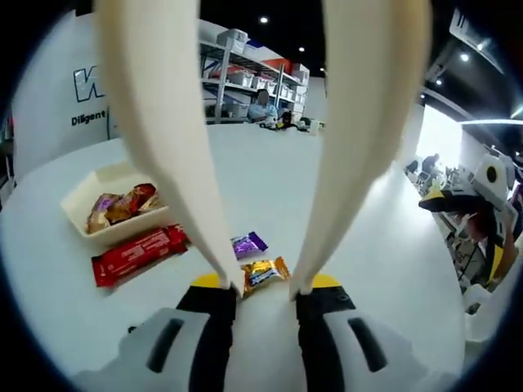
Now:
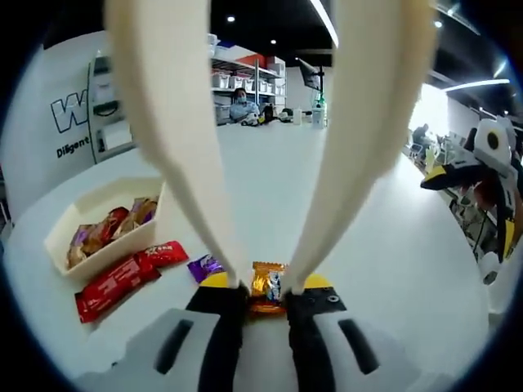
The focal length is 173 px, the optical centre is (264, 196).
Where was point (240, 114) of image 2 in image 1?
[259, 115]
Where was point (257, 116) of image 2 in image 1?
[275, 120]
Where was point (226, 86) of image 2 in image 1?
[249, 86]
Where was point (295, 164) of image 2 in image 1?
[309, 173]
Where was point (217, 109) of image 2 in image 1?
[236, 107]
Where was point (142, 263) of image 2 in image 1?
[172, 236]
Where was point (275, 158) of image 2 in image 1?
[291, 165]
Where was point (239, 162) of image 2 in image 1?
[258, 163]
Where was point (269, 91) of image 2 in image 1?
[289, 97]
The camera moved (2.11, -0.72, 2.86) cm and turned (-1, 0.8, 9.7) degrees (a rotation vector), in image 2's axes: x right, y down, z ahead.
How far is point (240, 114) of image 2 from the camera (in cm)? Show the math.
Same point in image 1: (259, 115)
Lens distortion: too large to triangulate
Depth ≈ 205.1 cm
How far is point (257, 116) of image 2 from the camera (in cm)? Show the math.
Same point in image 1: (275, 120)
Lens distortion: too large to triangulate
Depth ≈ 101.6 cm
